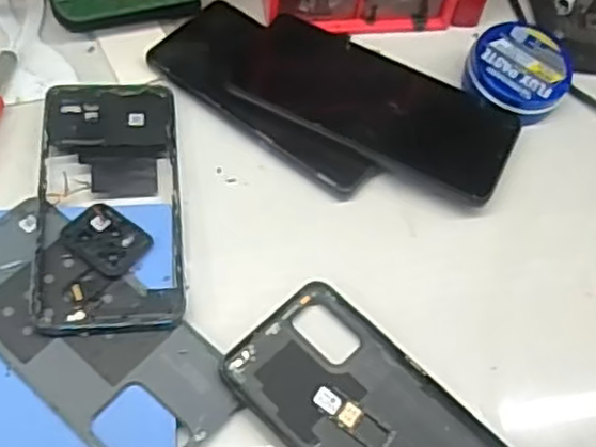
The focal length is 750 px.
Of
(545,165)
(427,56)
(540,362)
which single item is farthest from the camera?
(427,56)

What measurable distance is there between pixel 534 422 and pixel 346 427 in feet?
0.307

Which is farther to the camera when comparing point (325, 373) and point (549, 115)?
point (549, 115)

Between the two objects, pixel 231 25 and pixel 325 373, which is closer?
pixel 325 373

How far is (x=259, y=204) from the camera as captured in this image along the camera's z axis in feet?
1.392

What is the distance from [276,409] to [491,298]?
13.8 centimetres

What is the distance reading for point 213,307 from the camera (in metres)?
0.390

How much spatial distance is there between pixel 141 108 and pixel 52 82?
62mm

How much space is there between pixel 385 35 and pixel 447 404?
0.842 feet

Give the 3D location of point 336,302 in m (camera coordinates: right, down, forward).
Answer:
(0.020, 0.041, 0.388)

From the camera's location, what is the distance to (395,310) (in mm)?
401

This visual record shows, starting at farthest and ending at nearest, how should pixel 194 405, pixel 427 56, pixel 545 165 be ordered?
pixel 427 56 → pixel 545 165 → pixel 194 405

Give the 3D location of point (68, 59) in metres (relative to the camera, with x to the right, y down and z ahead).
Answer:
(-0.144, -0.103, 0.469)

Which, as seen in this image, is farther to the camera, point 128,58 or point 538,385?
point 128,58

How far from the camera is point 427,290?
40.9cm

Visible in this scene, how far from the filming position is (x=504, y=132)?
0.452m

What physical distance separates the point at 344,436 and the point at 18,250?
19.1 centimetres

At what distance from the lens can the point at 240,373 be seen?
1.188ft

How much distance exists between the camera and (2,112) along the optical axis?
1.443 ft

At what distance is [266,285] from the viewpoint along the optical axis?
1.318 ft

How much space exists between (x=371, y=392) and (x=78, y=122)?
0.227 meters

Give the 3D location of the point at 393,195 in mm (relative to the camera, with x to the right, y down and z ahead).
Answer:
(55, -16, 435)

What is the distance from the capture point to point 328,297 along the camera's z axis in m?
0.389
